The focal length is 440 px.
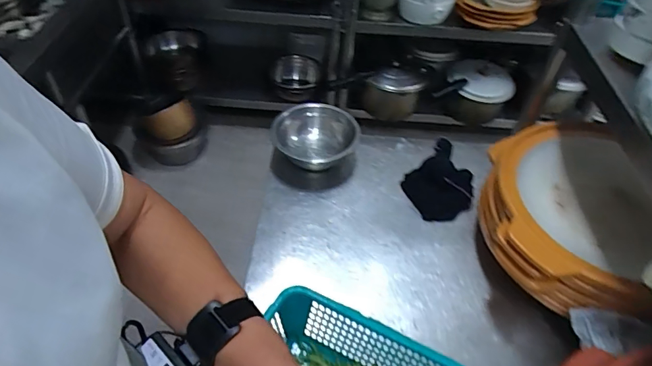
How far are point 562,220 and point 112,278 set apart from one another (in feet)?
2.31

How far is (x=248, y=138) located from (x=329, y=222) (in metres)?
1.43

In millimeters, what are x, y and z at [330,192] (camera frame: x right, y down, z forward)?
(9, 18, 848)

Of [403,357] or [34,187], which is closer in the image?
[34,187]

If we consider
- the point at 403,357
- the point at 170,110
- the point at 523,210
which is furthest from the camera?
the point at 170,110

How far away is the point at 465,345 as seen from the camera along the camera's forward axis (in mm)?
678

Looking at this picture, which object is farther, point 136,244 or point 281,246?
point 281,246

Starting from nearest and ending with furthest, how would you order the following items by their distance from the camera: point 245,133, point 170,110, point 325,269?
point 325,269
point 170,110
point 245,133

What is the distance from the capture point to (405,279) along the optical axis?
750mm

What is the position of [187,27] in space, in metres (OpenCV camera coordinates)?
(-0.661, -0.743, 2.105)

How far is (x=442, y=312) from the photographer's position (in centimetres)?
71.2

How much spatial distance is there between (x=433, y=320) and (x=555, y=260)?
212mm

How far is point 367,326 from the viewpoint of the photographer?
1.936 ft

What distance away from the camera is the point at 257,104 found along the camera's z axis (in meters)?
2.07

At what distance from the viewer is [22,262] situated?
22.4 cm

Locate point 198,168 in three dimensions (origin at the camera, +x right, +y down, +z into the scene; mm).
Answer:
(-558, -65, 1931)

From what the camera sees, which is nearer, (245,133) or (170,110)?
(170,110)

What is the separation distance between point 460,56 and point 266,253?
1.59m

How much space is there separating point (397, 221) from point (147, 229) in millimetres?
530

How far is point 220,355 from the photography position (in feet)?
1.17

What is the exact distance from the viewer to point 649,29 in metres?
0.60

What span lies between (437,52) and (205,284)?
184.9cm

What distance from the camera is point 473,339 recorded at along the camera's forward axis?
2.235 feet
